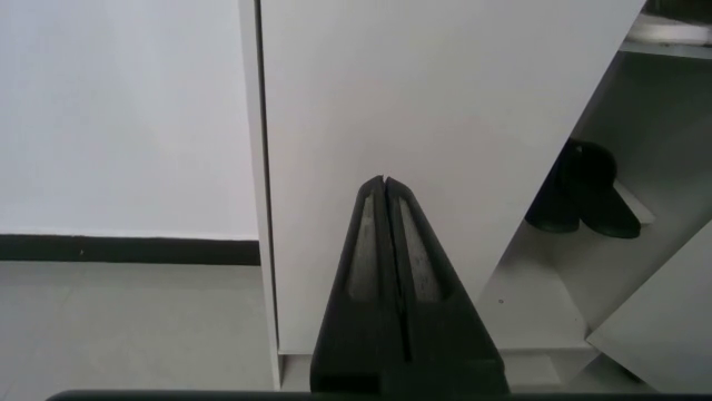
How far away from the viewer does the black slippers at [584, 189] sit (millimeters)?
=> 381 millimeters
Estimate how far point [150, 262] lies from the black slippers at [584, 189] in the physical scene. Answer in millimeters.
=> 618 millimeters
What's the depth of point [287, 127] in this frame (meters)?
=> 0.205 meters
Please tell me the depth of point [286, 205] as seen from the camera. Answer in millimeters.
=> 243 millimeters
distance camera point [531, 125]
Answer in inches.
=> 8.8 inches
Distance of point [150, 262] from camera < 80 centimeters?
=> yes
